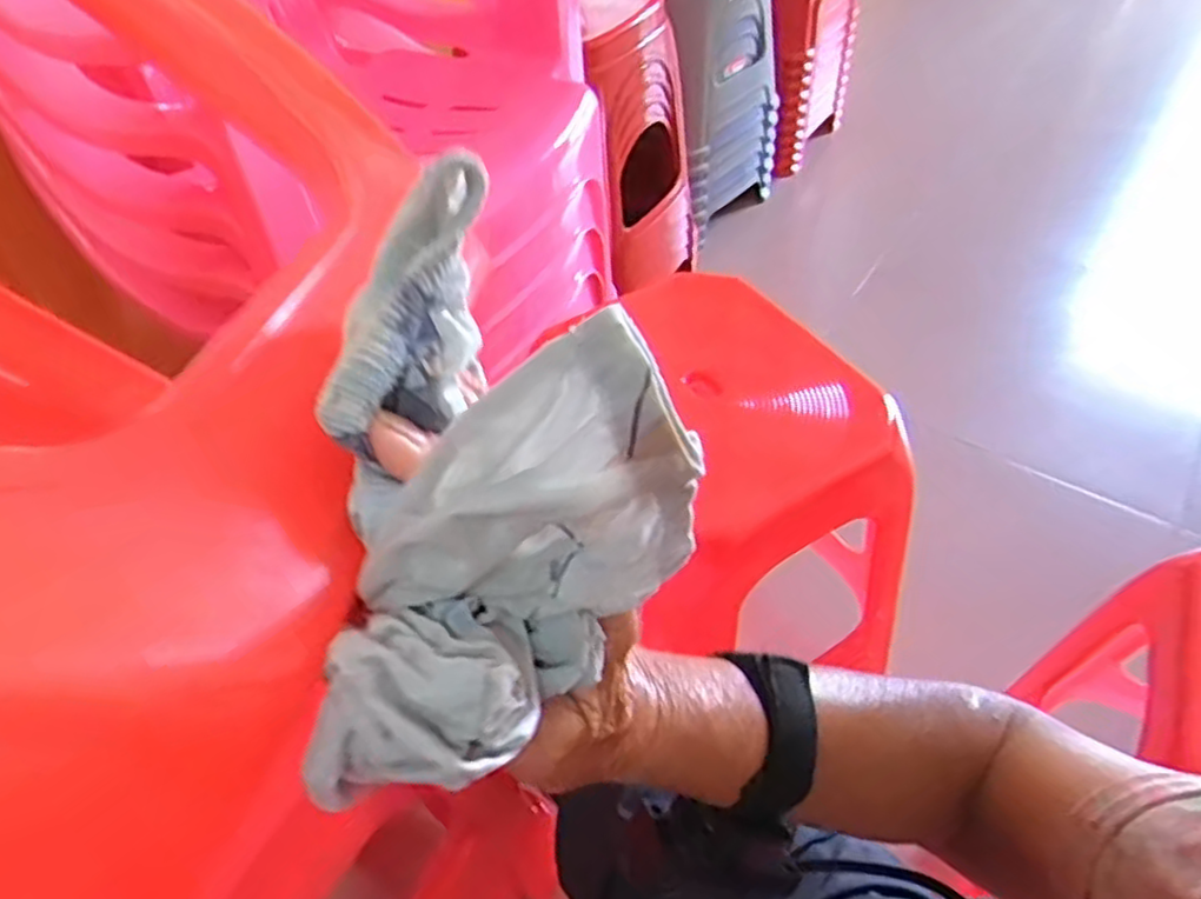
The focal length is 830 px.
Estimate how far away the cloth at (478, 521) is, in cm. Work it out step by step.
Endpoints: (470, 151), (449, 789)
Real size ~ 15.7 cm
Size in pixels = sqrt((470 - 449)**2 + (789 - 151)**2) = 638 px
Depth = focal length * real size / size in pixels = 830 * 15.7 / 638 = 20.4 cm
